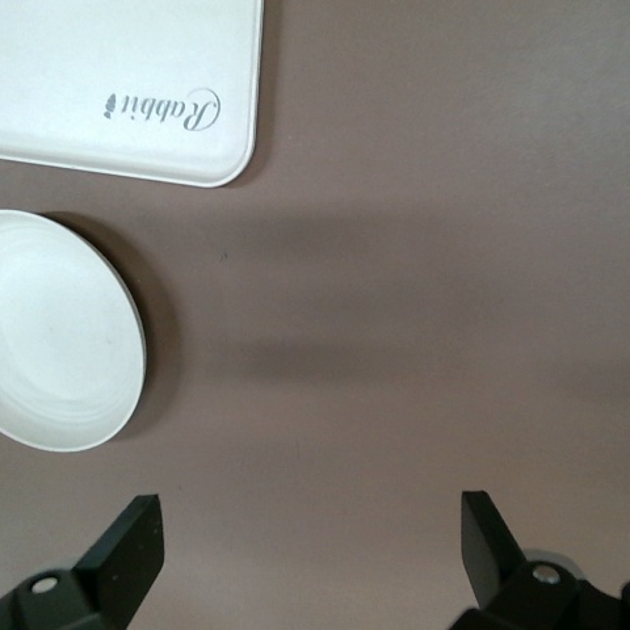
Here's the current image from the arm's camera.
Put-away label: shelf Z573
(1) Side offset from my fingertips to the plate at column 33, row 328? Roughly is fine. Don't use digits.
Solution: Left by twenty-four centimetres.
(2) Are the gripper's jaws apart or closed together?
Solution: Apart
(3) Does pointing the jaws straight at the plate at column 33, row 328 require an upward or a downward shift in the gripper camera image?
Solution: Up.
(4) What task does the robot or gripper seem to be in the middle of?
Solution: Possibly handling tableware; unclear
(5) How far am I from the tray at column 93, row 78, measured at the fingertips? Roughly is fine. Don't use digits.
Solution: Thirty-one centimetres.
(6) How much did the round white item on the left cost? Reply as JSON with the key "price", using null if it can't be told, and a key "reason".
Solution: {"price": null, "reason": "The photo doesn't show what it cost."}
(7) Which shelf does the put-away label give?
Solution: The label gives shelf Z573.
